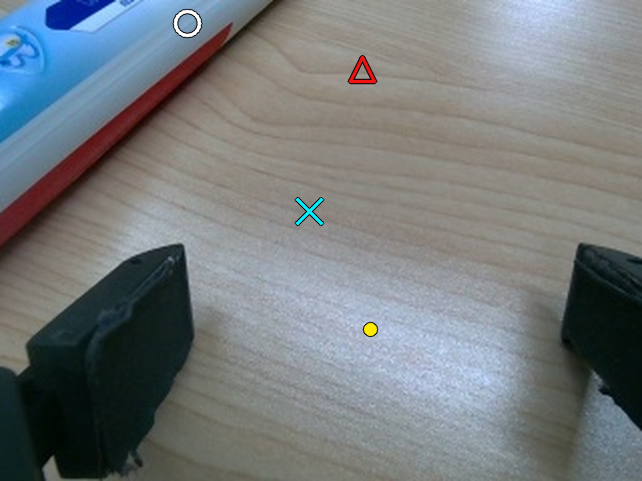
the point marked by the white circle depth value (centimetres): 12.5
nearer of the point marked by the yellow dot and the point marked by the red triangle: point marked by the yellow dot
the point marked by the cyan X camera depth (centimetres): 11.7
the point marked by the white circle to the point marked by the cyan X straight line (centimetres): 6.5
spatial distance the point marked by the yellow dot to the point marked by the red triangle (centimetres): 8.6
